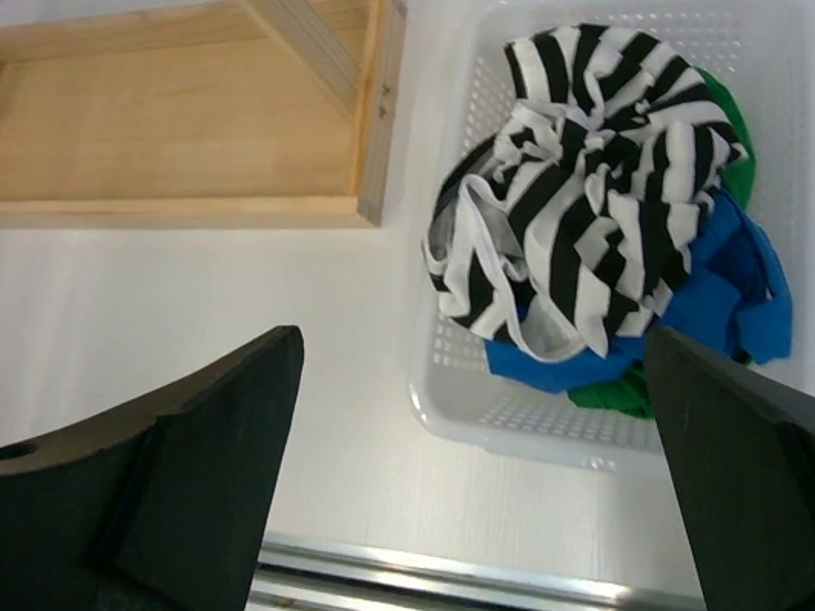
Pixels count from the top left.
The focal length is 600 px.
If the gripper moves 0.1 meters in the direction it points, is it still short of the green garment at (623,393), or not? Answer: Yes.
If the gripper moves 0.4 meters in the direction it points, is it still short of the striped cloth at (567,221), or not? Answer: No.
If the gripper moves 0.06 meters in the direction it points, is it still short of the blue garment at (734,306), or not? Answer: Yes.
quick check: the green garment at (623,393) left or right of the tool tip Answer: Right.
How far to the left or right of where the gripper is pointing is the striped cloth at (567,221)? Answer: Right 0.058 meters.
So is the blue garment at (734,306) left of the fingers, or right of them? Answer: Right.
